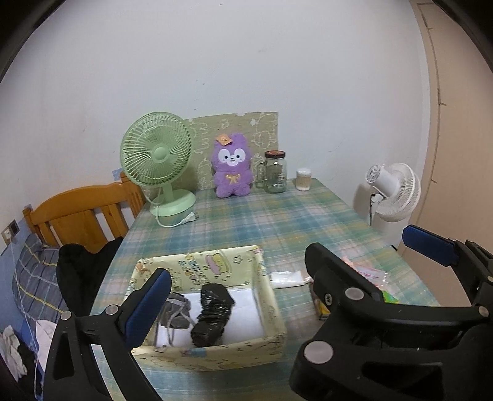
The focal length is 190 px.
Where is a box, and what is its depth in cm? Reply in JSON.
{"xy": [231, 266], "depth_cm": 28.8}
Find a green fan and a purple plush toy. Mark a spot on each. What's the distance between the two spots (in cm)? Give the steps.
Green fan: pixel (156, 144), depth ≈ 43.1 cm
Purple plush toy: pixel (233, 177), depth ≈ 62.2 cm
Offset across the image ≈ 20.1 cm
Depth offset = 62.2 − 43.1 = 19.1 cm
Total distance = √(offset across the image² + depth offset²) = √(20.1² + 19.1²) = 27.7 cm
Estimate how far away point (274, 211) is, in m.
0.557
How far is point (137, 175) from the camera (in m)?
0.445
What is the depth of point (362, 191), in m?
0.875
